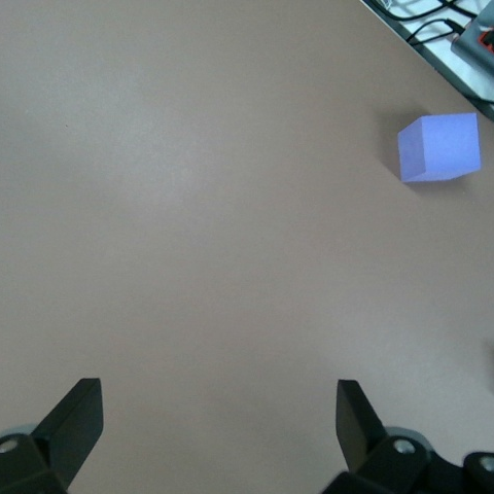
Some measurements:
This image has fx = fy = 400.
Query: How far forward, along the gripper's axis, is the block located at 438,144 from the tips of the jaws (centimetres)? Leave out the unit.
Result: 27
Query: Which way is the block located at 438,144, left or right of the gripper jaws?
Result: right
